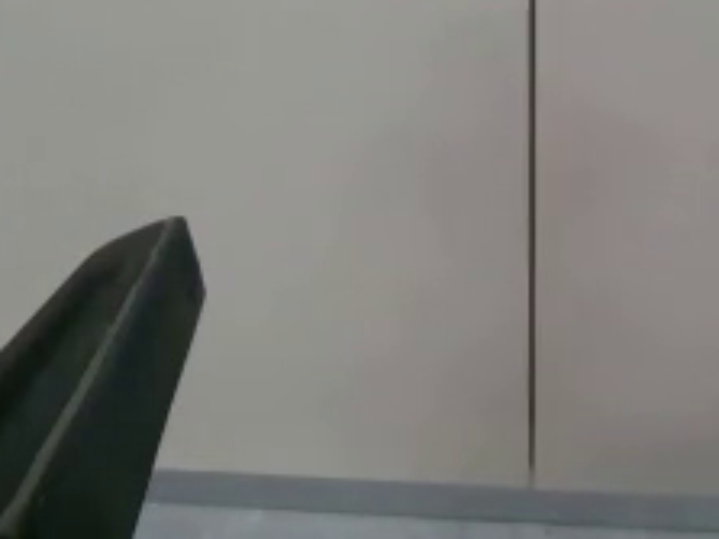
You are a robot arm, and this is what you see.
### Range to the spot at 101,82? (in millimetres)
617 mm

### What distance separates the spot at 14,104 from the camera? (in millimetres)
639 mm

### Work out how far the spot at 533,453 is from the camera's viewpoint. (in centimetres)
77.1 cm

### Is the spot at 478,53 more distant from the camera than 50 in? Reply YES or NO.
NO

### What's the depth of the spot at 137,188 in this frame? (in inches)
26.2 in

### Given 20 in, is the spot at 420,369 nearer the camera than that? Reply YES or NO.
NO

